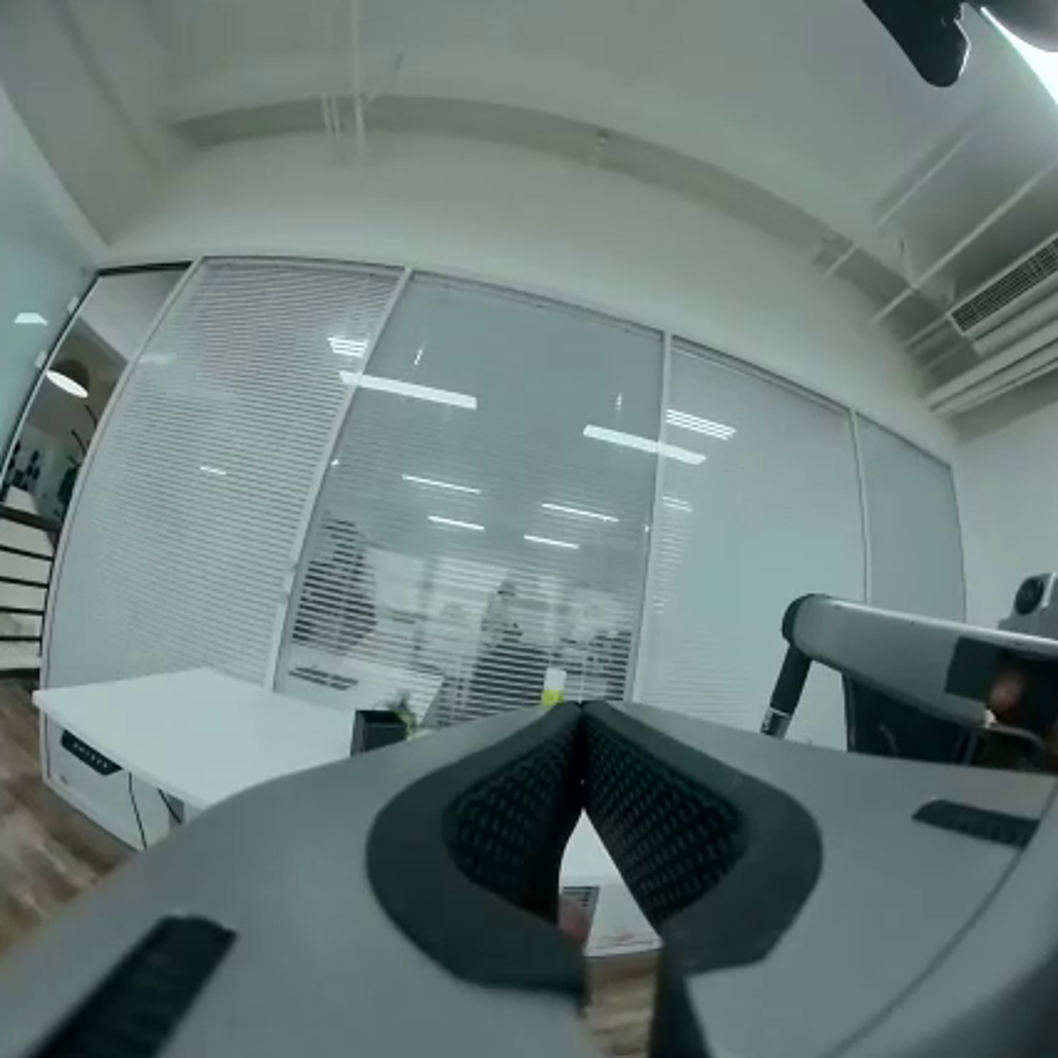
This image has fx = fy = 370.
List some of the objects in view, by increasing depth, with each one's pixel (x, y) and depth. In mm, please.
white window blind: [478, 530], 1111 mm
white window blind: [761, 510], 1353 mm

